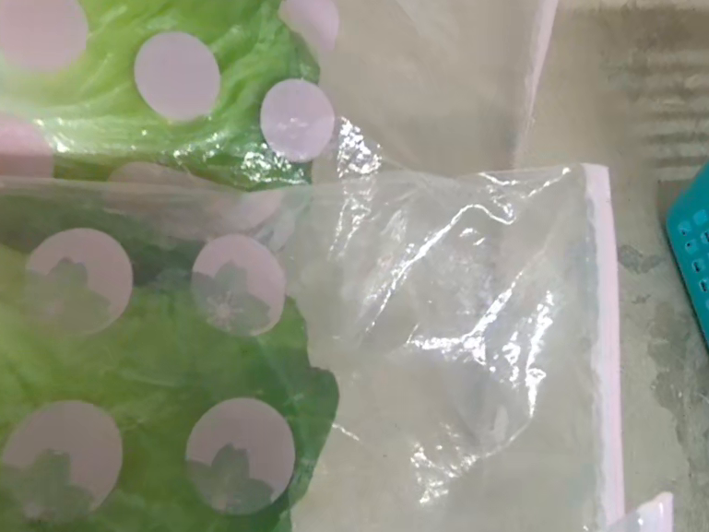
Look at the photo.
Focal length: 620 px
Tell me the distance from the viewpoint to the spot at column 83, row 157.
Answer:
195 mm
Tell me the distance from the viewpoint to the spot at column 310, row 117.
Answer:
215 mm
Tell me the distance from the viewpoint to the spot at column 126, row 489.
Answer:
140 mm
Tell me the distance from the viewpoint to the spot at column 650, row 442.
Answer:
316 mm
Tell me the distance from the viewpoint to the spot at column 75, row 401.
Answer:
145 mm
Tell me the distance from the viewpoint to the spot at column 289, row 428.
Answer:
158 mm
